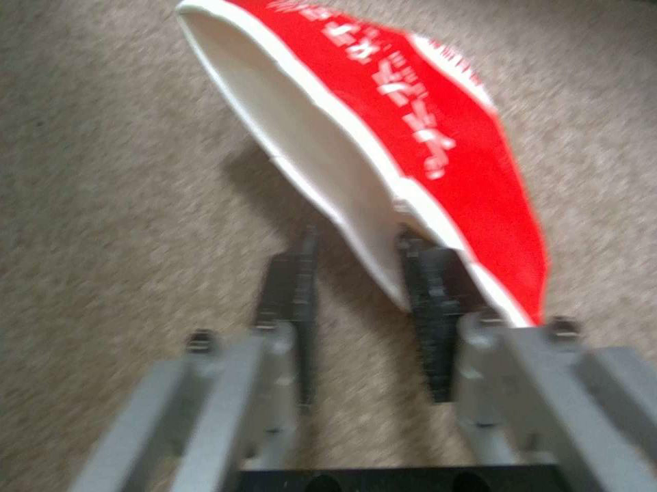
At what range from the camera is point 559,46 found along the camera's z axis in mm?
284

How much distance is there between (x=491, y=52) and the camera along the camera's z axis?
267 mm

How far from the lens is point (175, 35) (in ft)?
0.718

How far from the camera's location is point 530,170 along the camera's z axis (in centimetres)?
22.6

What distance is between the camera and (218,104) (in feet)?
0.666

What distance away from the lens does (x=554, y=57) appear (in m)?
0.280

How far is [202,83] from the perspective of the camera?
8.17 inches

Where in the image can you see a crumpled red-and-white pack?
[444, 137]

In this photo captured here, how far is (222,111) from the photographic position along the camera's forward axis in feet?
0.658
